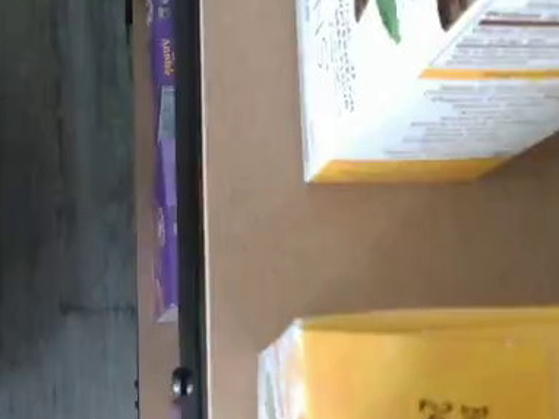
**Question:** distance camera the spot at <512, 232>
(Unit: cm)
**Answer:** 26.9

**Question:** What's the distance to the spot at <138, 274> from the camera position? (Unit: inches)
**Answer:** 35.7

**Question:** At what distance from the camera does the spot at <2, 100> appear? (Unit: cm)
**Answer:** 97.8

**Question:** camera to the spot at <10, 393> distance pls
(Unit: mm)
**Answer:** 916

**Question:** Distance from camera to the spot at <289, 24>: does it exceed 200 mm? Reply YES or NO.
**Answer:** YES

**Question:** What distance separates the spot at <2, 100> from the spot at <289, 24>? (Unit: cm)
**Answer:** 77.9

